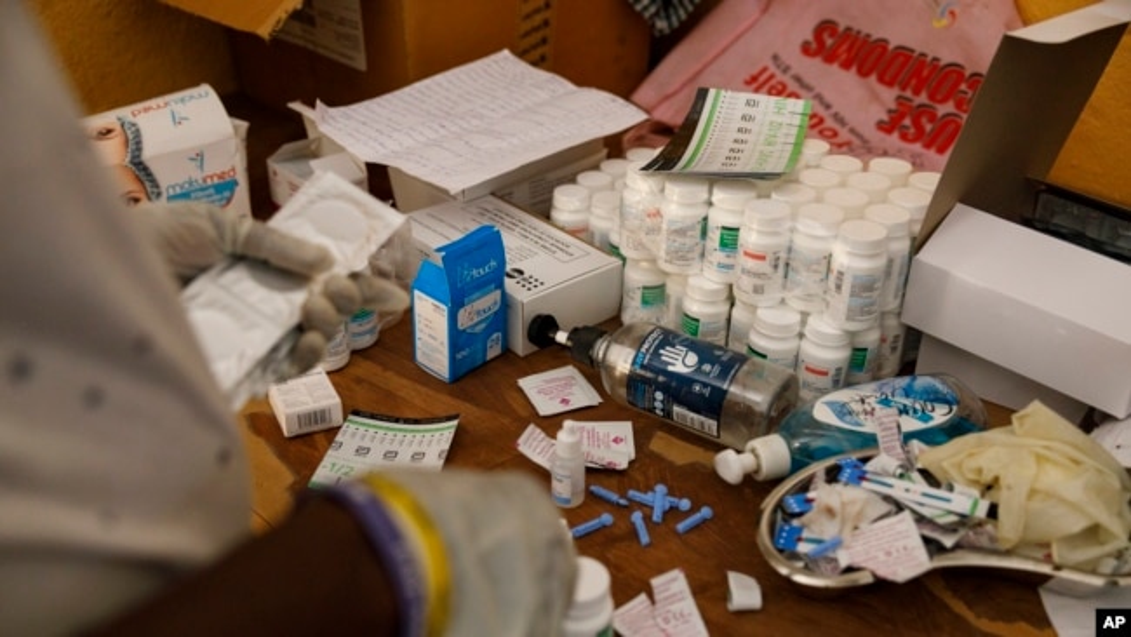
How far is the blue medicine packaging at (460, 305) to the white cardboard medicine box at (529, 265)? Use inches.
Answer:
3.8 in
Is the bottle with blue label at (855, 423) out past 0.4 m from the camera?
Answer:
yep
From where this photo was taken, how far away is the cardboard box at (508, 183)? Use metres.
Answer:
1.300 m
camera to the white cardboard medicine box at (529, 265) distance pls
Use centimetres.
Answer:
121.3 cm
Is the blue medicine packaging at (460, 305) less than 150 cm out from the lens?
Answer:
yep
